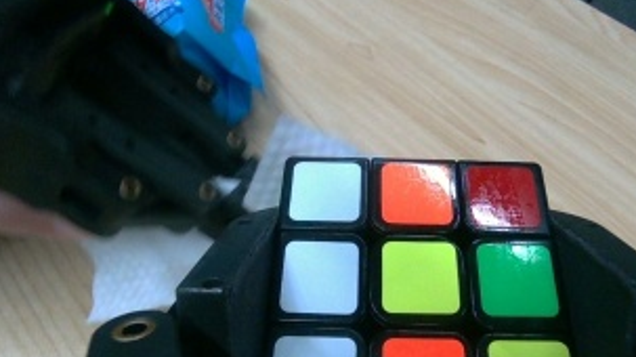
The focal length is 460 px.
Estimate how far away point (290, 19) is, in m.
0.307
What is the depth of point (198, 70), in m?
0.151
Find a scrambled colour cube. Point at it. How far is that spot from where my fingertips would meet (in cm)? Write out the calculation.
Where the fingertips would meet: at (400, 257), depth ≈ 11.2 cm
Scrambled colour cube: at (422, 295), depth ≈ 7.6 cm
Forward = object depth - fingertip depth = 7.6 - 11.2 = -3.6 cm
Right of the fingertips ≈ 0.1 cm
Down from the fingertips ≈ 0.4 cm
Distance = sqrt(forward^2 + right^2 + down^2) = sqrt((-3.6)^2 + 0.1^2 + 0.4^2) = 3.6 cm
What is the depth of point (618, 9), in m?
1.597
